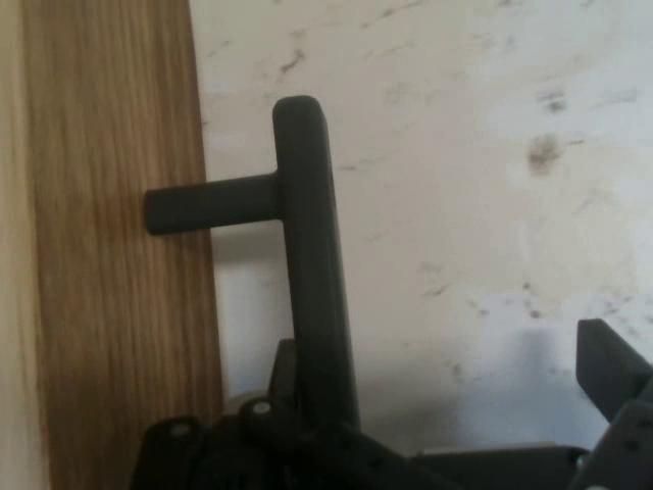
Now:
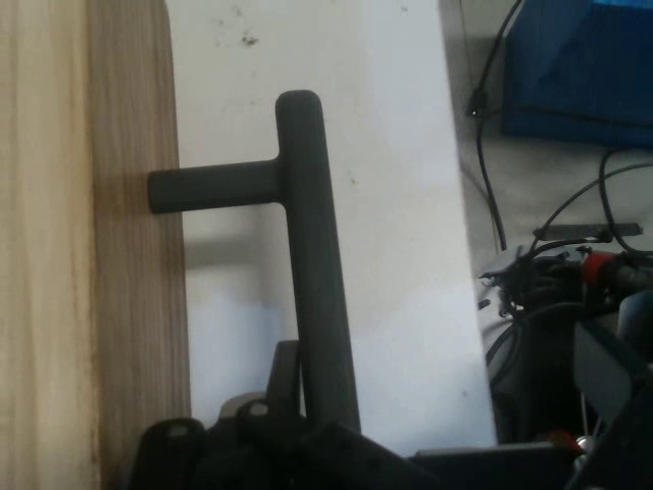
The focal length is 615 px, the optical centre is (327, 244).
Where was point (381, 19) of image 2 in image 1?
out of view
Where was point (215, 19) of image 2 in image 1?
out of view
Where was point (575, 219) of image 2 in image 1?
out of view
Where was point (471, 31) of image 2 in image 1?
out of view
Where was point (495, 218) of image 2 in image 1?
out of view
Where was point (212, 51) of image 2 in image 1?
out of view
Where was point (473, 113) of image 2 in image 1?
out of view
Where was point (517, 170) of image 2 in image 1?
out of view
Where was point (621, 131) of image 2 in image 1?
out of view
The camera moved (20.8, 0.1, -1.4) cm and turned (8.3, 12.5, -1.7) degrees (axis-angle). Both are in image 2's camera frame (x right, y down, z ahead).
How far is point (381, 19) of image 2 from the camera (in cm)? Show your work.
Same point in image 1: out of view, so can't triangulate
Depth by eye ≈ 28.7 cm
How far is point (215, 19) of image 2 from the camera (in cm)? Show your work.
Same point in image 1: out of view, so can't triangulate
Depth by eye ≈ 28.5 cm
